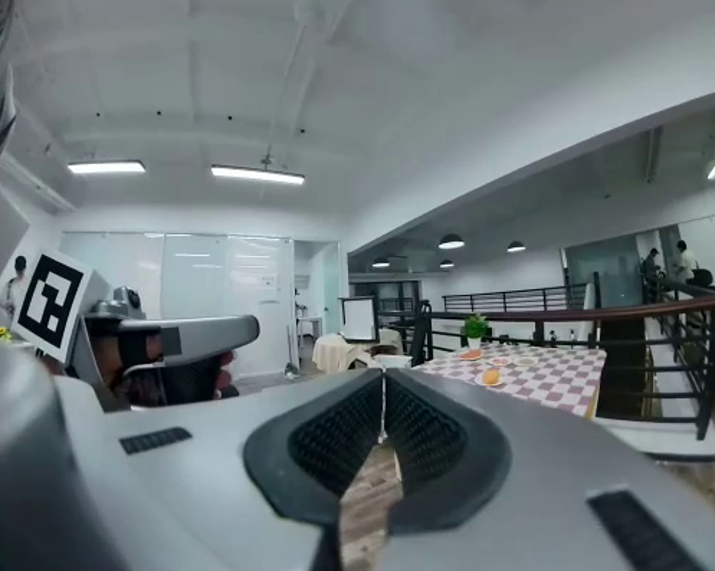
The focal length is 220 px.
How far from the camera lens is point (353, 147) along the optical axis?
131.18 inches

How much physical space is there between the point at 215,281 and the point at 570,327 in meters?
8.941

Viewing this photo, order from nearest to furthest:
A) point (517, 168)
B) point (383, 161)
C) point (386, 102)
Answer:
point (517, 168) → point (386, 102) → point (383, 161)

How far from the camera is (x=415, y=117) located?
2.371 m

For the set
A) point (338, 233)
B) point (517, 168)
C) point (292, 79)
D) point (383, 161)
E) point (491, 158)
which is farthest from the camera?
point (338, 233)

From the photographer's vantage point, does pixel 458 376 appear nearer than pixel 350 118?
Yes

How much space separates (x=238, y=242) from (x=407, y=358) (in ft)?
10.981

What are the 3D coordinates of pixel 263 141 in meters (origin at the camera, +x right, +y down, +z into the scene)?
(-1.450, -2.104, 2.763)

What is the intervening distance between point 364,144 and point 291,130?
1.229 metres

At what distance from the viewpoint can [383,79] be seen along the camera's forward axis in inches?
77.07

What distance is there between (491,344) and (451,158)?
1883mm

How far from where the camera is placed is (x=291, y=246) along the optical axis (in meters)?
3.922

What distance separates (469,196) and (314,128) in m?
2.535

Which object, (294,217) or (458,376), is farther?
(294,217)

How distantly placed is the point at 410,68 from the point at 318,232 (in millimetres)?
3088

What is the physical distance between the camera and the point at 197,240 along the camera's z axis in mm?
3311

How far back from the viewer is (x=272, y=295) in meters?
3.717

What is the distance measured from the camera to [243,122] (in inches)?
98.80

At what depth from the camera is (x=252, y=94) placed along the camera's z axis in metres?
2.038

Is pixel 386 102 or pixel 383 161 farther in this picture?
pixel 383 161

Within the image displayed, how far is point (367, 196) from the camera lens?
11.890ft

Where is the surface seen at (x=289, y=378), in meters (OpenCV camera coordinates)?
(-1.112, 1.524, 3.409)

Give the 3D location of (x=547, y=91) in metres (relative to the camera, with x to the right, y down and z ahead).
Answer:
(1.454, -1.512, 0.923)
